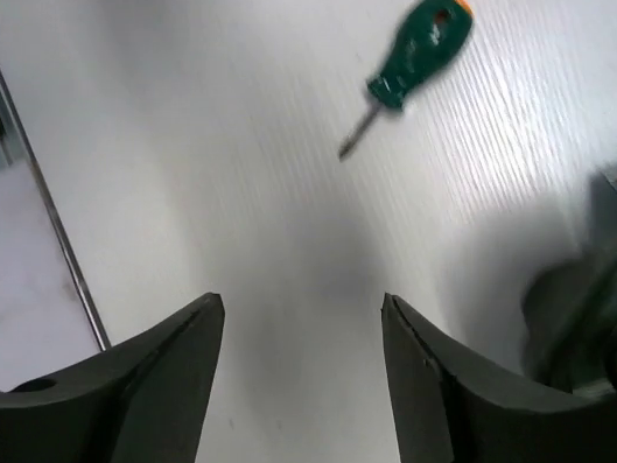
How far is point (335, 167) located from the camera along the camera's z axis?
0.270 m

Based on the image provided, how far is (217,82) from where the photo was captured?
11.05 inches

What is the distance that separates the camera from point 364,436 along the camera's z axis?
28.7 centimetres

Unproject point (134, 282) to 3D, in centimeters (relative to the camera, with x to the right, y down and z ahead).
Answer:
(-11.8, 3.5, 31.2)

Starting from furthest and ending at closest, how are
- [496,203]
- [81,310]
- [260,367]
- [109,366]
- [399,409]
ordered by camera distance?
1. [81,310]
2. [260,367]
3. [496,203]
4. [399,409]
5. [109,366]

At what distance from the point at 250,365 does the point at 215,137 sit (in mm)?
148

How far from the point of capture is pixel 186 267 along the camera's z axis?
0.301m

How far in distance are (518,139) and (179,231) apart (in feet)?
0.691

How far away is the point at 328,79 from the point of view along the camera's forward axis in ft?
0.868

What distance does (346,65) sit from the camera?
0.857 feet

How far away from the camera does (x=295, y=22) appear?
0.870 feet

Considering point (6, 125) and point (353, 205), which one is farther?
point (6, 125)

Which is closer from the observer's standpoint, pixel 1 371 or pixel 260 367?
pixel 260 367

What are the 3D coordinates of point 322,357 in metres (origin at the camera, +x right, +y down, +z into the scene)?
(0.009, 0.080, 0.287)

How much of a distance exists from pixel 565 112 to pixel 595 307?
132 mm

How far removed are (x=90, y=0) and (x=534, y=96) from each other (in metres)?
0.271

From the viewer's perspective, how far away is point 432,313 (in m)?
0.267

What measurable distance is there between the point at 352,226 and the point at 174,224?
117 mm

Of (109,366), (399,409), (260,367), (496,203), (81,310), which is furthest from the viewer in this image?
(81,310)

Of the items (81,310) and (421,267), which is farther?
(81,310)

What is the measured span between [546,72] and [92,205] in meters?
0.287

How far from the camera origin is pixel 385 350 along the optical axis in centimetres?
15.1

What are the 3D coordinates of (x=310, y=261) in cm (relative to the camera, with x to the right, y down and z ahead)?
(0.2, 1.9, 28.1)
